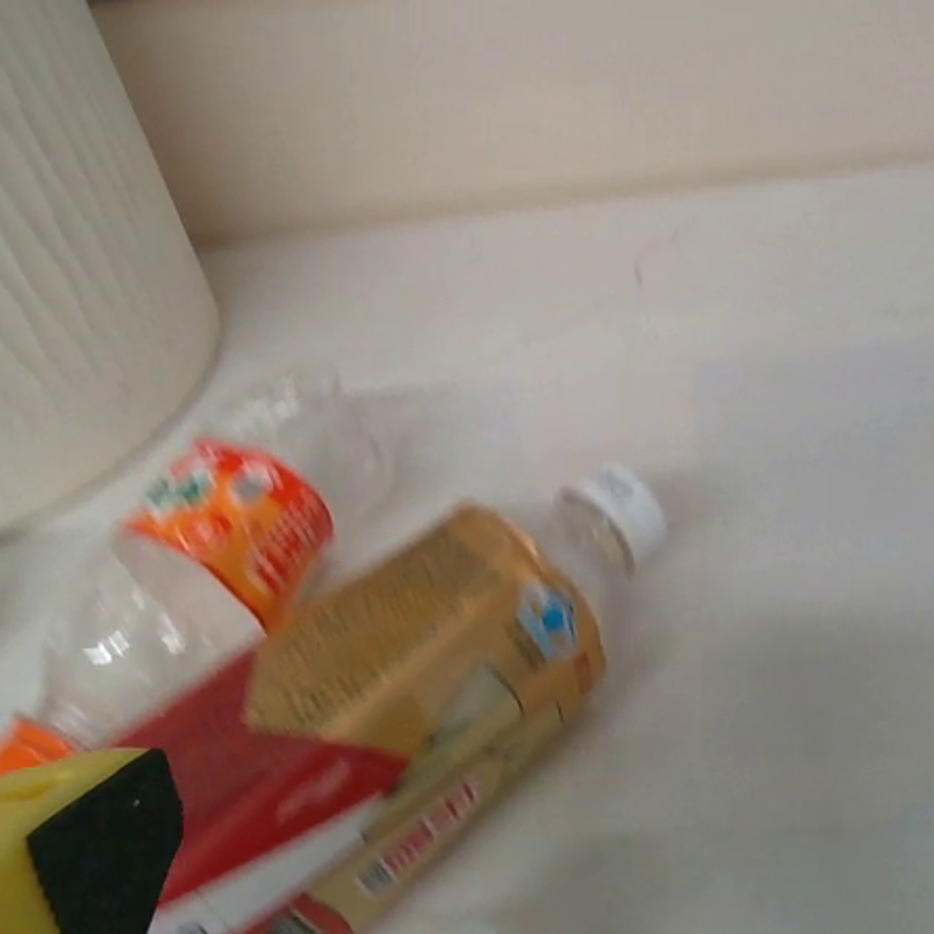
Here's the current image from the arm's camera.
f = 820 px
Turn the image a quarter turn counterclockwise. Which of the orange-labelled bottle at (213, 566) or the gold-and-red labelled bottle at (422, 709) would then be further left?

The orange-labelled bottle.

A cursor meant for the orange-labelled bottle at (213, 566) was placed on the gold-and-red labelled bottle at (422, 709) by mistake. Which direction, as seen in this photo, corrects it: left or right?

Left.

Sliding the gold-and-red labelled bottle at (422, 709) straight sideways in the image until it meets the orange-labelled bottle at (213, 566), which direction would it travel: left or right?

Left.

